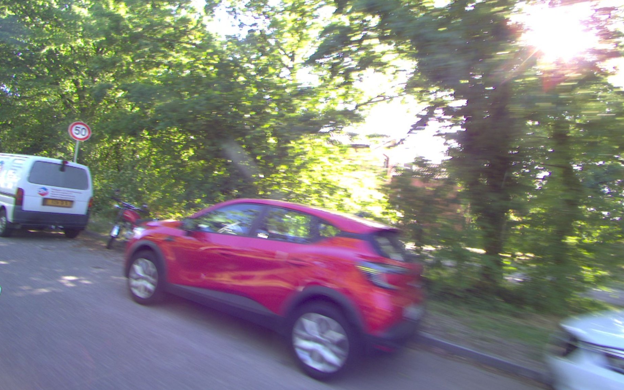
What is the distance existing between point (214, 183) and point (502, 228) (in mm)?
6767

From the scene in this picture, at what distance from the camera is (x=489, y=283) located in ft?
21.3

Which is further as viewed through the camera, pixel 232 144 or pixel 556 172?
pixel 556 172

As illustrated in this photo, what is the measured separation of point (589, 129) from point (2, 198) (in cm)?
1041

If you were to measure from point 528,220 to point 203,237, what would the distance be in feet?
21.0

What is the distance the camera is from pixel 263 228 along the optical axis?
12.4 feet

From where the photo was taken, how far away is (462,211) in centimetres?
623

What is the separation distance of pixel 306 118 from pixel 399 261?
428 centimetres

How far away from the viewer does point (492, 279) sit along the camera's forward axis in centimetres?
690

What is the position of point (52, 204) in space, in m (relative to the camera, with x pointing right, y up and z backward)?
(-5.74, -0.21, -7.53)

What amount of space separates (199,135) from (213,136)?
572 mm

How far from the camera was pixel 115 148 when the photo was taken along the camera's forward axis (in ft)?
50.3

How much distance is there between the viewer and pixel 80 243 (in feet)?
26.1

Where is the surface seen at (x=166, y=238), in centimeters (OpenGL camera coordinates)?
(-186, -53, -430)

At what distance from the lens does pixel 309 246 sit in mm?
3412

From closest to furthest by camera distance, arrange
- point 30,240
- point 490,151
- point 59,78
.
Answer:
1. point 490,151
2. point 30,240
3. point 59,78

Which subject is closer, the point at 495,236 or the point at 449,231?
the point at 449,231

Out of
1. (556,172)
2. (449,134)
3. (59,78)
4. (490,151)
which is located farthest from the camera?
(59,78)

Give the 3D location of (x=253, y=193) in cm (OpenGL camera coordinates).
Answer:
(-143, 3, -820)

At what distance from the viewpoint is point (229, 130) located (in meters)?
7.84

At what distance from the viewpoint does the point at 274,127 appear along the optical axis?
873 cm

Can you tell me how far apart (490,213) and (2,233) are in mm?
10378
